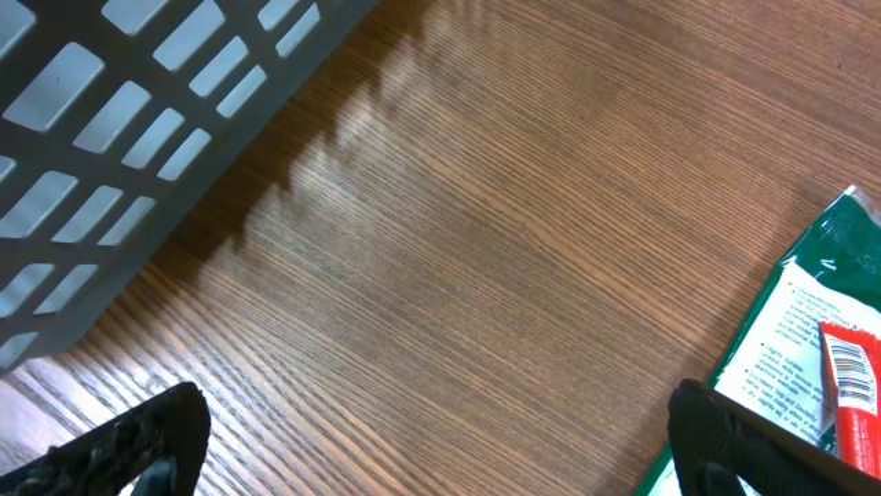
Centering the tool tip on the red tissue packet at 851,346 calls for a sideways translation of 18.5 centimetres to the right.
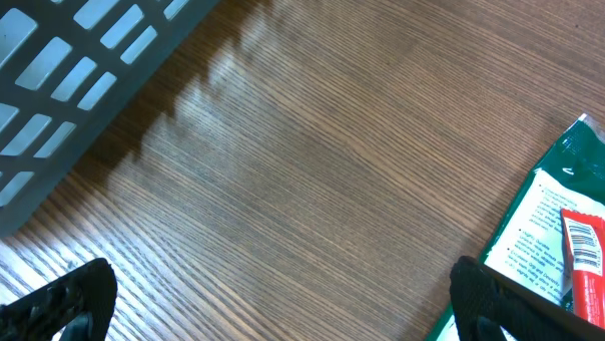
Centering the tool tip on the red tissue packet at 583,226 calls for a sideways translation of 18.6 centimetres to the right.
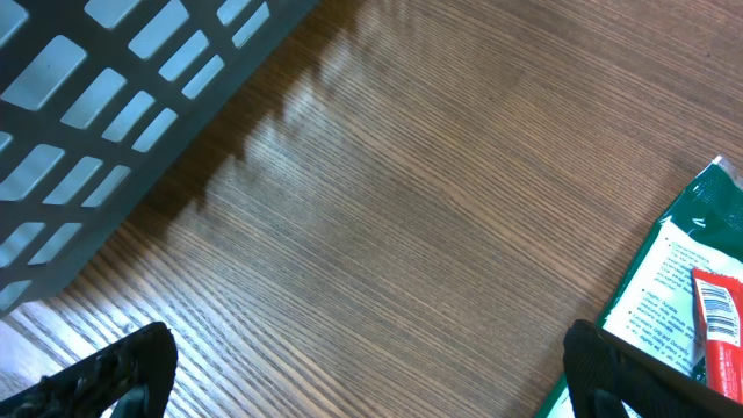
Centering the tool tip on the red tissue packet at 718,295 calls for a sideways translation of 18.3 centimetres to the right.
